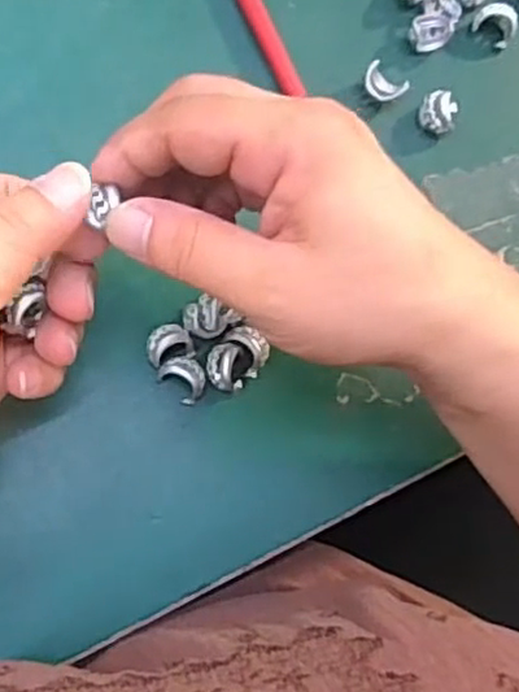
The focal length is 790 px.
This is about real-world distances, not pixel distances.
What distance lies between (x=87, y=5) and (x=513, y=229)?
19.9cm

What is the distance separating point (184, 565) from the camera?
285 mm

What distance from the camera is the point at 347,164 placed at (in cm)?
21.3

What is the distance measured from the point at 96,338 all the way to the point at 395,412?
12.0cm

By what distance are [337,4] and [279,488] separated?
0.679 feet

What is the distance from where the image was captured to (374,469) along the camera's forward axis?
311 mm

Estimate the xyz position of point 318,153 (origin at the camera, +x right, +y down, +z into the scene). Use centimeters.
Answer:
(1.4, -5.0, 21.3)

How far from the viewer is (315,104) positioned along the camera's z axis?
0.217m

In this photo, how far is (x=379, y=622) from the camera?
22.8cm

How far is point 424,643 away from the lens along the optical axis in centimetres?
21.4

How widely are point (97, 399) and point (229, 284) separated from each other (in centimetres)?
9.7

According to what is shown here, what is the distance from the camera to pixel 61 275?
246 millimetres

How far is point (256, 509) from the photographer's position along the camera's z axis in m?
0.297

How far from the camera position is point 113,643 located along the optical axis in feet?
0.898

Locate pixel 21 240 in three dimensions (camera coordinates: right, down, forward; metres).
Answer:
(-0.065, -0.028, 0.208)

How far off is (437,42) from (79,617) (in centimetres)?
27.3

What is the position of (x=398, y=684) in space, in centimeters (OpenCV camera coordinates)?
(3.3, 8.4, 19.7)

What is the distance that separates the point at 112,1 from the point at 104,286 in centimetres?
12.5
